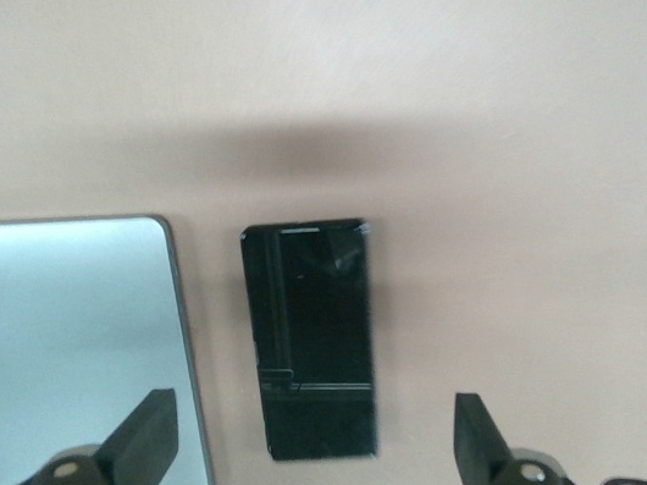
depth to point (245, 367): 302 mm.
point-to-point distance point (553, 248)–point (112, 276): 256 mm.
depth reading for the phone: 284 mm.
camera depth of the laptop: 292 mm.
